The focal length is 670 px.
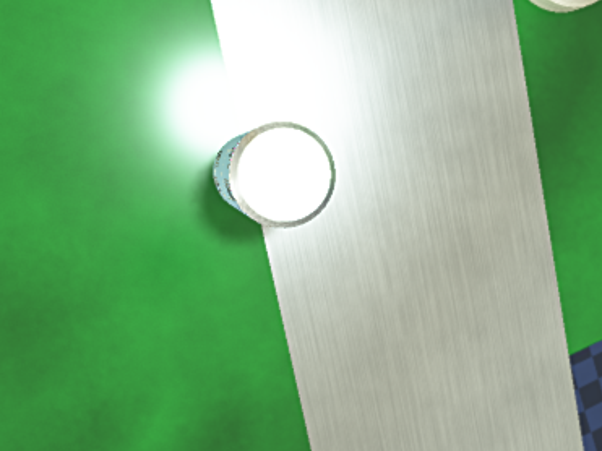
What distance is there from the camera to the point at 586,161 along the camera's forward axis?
509mm

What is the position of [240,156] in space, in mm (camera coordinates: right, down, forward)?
(-28, -33, 326)

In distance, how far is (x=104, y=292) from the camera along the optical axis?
1.480 feet

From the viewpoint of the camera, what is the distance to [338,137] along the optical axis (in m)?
0.47

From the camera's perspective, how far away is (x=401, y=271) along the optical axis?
48.7 cm

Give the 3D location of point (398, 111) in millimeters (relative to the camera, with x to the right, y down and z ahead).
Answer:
(70, -82, 476)

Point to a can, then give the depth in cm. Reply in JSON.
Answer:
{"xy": [276, 174], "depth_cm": 32.9}

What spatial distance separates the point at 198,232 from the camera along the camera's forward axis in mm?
459

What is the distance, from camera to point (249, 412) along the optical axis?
1.562 feet

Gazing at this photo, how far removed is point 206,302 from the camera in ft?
1.52

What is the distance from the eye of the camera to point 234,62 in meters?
0.45
